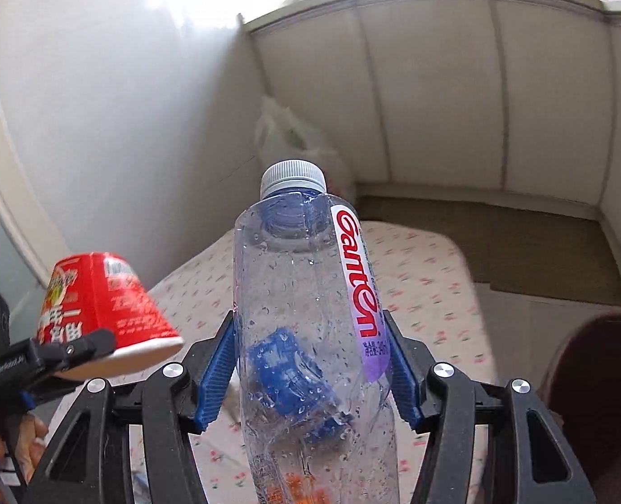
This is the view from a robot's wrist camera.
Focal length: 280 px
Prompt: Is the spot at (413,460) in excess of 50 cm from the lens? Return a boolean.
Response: false

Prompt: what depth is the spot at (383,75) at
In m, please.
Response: 0.706 m

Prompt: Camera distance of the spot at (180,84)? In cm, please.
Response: 62.4 cm

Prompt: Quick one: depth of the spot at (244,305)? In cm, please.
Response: 10.0 cm

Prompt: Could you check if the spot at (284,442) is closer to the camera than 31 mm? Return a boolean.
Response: false

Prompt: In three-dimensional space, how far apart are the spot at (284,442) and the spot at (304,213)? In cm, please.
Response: 8.3 cm

